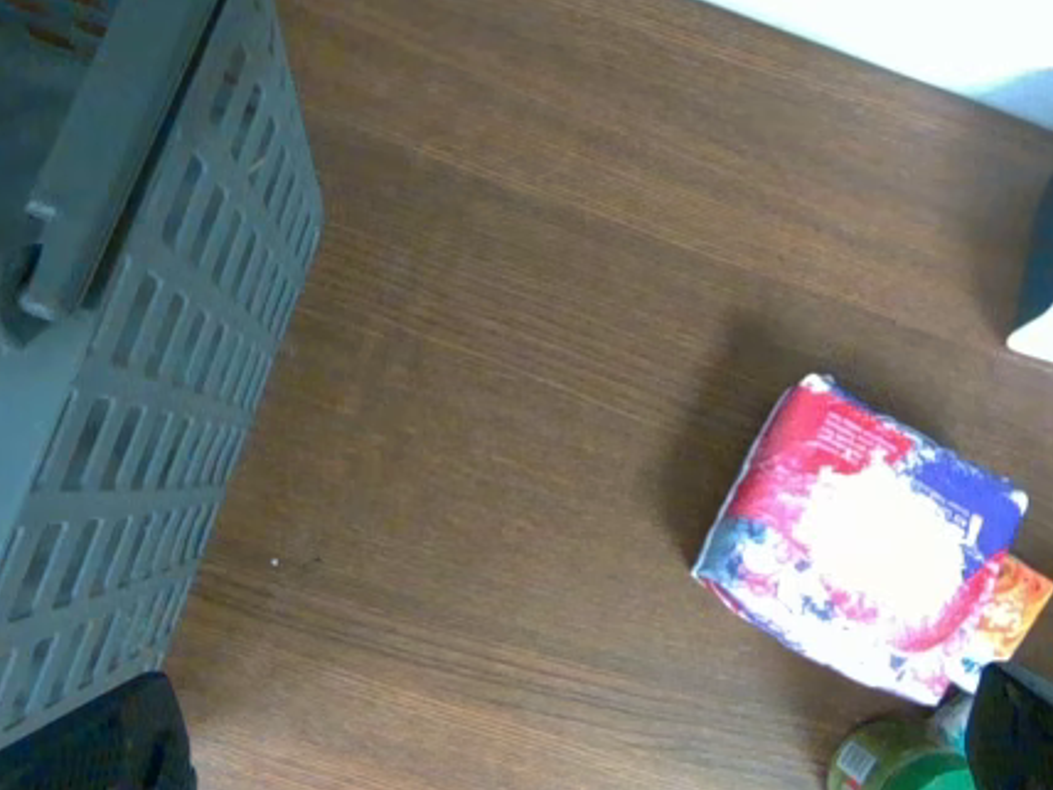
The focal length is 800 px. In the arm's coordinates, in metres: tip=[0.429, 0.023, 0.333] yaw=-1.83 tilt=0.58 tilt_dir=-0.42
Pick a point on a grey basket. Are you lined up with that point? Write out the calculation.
Grey basket: pixel (92, 217)
Going straight down, the gripper lands at: (518, 565)
Offset right in the image ≈ -0.097 m
Offset up in the image ≈ 0.086 m
Image right, in the arm's axes = (cos(yaw), sin(yaw)) = (cos(-1.83), sin(-1.83)) = (-0.256, -0.967)
Image up, in the arm's axes = (-sin(yaw), cos(yaw)) = (0.967, -0.256)
Move = offset right · image right + offset up · image up = -0.097 · (-0.256, -0.967) + 0.086 · (0.967, -0.256) = (0.108, 0.072) m
New position = tip + move = (0.429, 0.023) + (0.108, 0.072) = (0.537, 0.095) m
Length of the move = √(0.108² + 0.072²) = 0.130 m
Lined up (within 0.02 m)? 0.130 ≥ 0.02, so no
